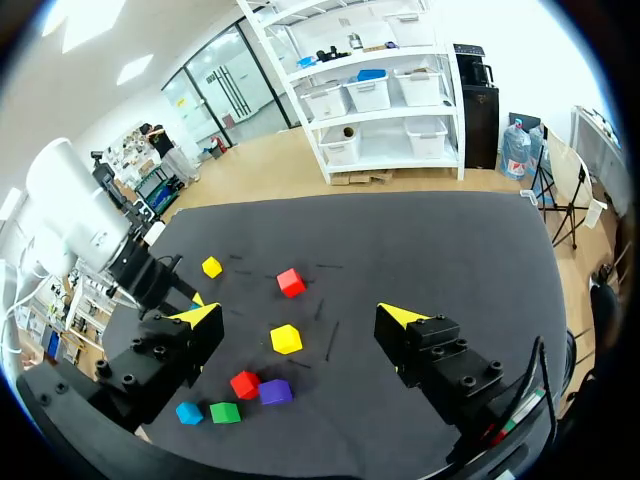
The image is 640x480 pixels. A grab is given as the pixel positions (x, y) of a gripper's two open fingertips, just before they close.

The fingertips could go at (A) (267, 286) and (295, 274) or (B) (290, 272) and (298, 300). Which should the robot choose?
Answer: B

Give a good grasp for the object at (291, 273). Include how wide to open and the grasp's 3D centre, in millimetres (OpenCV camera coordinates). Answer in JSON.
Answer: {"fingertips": [[279, 292], [309, 278]], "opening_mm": 54, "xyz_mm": [-19, 85, 333]}

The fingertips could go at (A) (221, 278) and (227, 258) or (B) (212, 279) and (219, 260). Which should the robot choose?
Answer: B

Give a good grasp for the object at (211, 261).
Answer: [[207, 285], [222, 255]]

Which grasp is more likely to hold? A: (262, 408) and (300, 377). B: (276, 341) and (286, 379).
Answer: A

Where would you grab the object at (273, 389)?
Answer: [[274, 373], [284, 413]]

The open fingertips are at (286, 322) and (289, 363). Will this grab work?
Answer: Yes

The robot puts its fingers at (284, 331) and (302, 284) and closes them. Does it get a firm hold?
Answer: No

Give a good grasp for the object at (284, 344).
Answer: [[271, 351], [311, 334]]

